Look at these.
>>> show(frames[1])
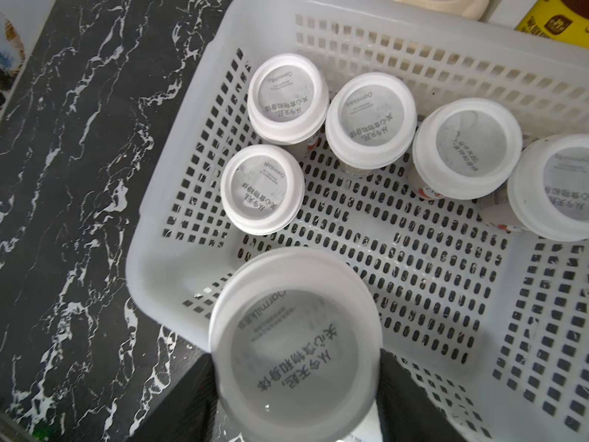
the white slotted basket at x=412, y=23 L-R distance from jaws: right 8.4 cm
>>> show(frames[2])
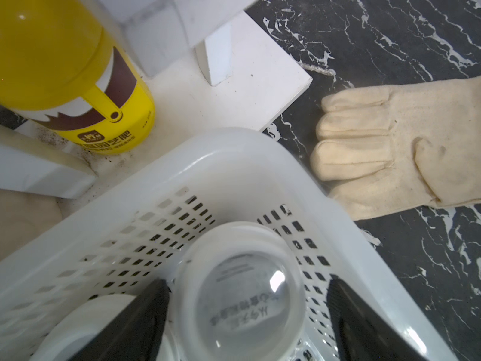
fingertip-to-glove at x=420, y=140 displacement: right 18.2 cm, up 2.3 cm, forward 14.4 cm
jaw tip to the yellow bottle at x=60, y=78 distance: 13.0 cm
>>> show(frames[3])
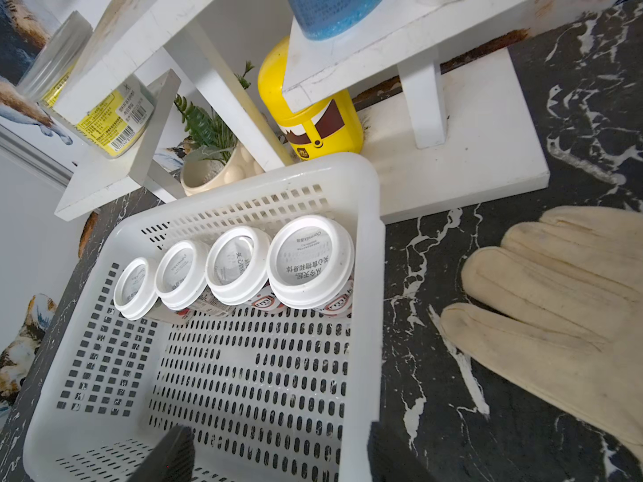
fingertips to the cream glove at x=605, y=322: 21.9 cm
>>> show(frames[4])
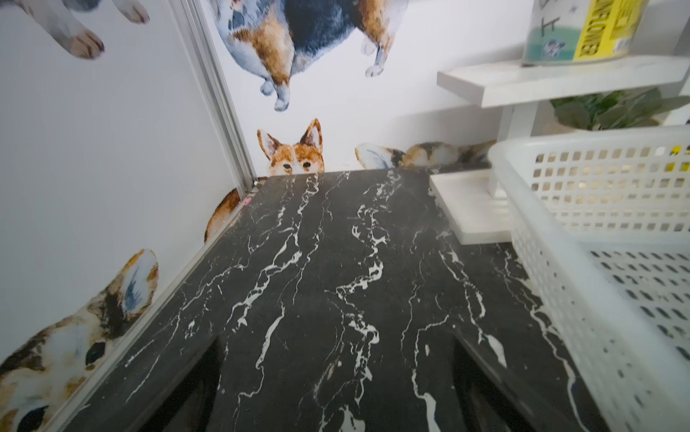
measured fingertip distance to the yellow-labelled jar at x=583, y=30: 31.9 cm
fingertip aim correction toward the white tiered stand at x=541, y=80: right 16.8 cm, up 8.8 cm
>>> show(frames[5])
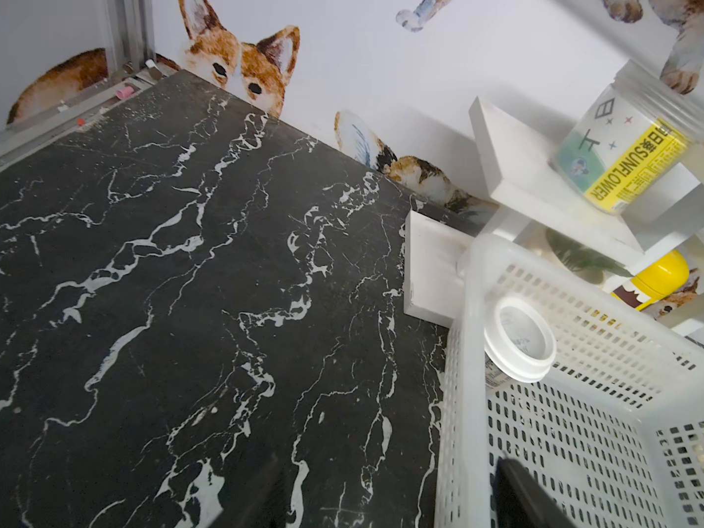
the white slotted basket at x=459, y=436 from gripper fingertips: 9.8 cm
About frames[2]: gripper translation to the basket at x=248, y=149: left 0.1 cm, up 5.5 cm, forward 2.9 cm
